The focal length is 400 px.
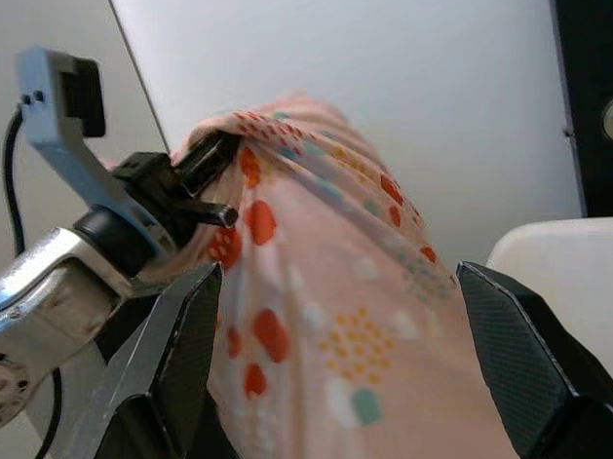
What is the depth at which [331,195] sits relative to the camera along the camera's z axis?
0.309 meters

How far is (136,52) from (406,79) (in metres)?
0.568

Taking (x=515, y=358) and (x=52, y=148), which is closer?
(x=515, y=358)

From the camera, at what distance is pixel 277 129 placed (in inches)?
12.26

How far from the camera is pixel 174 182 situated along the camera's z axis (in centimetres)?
26.7

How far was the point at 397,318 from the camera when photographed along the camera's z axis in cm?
28.6

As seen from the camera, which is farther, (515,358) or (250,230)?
(250,230)

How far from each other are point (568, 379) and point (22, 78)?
0.244 metres

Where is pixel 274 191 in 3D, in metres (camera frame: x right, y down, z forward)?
(-0.025, -0.030, 0.308)

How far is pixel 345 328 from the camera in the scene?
0.275m

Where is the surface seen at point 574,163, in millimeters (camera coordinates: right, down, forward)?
(428, -106, 620)

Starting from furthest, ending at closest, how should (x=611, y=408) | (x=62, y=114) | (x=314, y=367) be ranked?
(x=314, y=367) → (x=62, y=114) → (x=611, y=408)

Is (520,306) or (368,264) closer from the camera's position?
(520,306)

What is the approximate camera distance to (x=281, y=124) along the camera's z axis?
317mm

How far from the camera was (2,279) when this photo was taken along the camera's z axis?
0.674ft

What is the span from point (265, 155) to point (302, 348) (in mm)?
152

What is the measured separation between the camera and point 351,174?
0.325 meters

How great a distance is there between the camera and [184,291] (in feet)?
0.292

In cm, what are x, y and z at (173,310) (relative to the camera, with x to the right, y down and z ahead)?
(-2.8, 1.7, 8.2)

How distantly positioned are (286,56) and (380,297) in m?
0.592

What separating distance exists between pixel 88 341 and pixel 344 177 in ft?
0.697

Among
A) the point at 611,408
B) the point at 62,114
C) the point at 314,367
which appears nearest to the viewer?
the point at 611,408

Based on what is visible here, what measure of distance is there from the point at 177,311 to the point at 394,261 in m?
0.244
